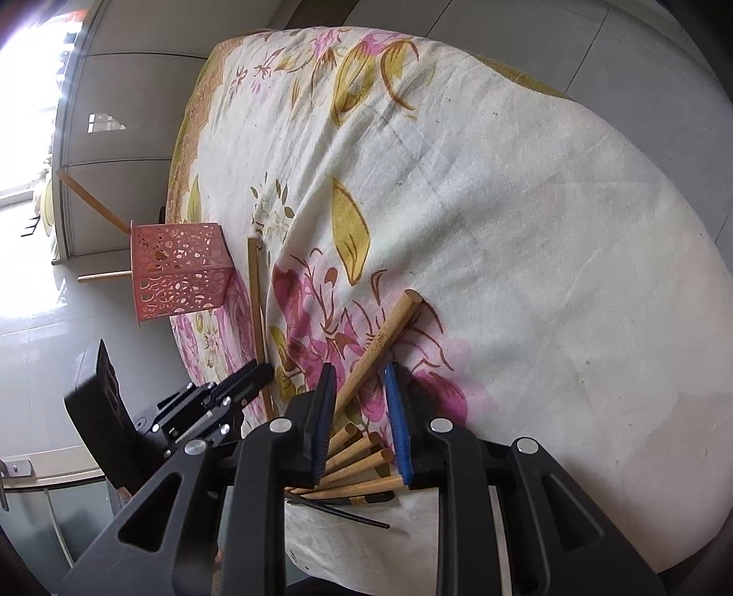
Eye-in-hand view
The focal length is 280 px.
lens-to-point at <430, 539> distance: 0.12m
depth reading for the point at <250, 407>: 0.28m
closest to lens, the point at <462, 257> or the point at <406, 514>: The point at <462, 257>
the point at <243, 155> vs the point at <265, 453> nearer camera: The point at <265, 453>
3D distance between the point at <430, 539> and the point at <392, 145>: 0.21m
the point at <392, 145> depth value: 0.11m
